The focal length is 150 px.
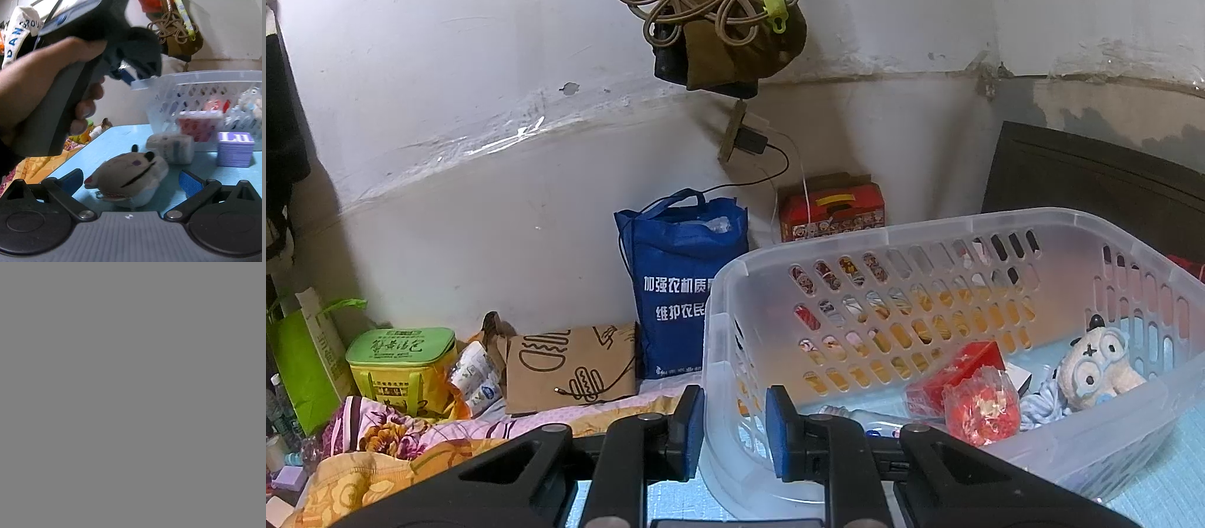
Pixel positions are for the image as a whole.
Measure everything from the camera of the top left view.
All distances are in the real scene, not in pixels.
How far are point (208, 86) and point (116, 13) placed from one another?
150mm

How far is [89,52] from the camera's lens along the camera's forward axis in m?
0.107

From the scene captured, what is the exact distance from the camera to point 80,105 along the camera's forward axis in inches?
4.90

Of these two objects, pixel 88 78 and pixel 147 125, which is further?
pixel 147 125

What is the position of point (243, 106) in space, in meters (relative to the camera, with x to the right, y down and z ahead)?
(0.163, -0.036, 0.173)

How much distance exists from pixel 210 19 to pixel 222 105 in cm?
113.2

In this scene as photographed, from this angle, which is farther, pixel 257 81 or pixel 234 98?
pixel 234 98

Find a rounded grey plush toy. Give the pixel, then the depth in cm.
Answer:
(131, 177), 13.5 cm

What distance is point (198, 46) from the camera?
732mm

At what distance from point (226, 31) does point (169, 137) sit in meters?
1.196

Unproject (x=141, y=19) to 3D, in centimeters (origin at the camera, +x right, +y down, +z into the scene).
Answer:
(7.3, -83.0, 90.0)

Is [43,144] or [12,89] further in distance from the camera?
[43,144]

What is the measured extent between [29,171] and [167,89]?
0.899 m

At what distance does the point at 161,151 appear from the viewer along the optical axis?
213mm

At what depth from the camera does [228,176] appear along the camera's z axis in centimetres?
16.3

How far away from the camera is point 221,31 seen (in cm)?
81.4

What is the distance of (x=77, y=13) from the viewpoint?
87 millimetres

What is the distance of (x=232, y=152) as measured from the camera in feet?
0.562
